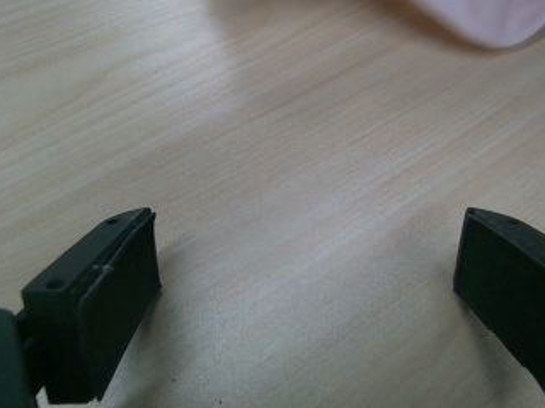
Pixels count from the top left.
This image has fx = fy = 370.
Operator: Length of the straight line joining the point at (79, 70) and the point at (193, 184)? Use centimeters. Answer in JSON.
Robot: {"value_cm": 7.3}
Operator: In this picture, how far from the camera is the point at (79, 70)? Use centimeters. Answer in JSON.
Robot: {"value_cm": 14.8}
Operator: The point at (193, 184) or the point at (479, 90), which one's closer? Answer in JSON.
Robot: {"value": "point at (193, 184)"}
Operator: How much is the distance from the point at (411, 104) to the point at (72, 58)? Use centimeters. Answer in JSON.
Robot: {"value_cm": 13.9}
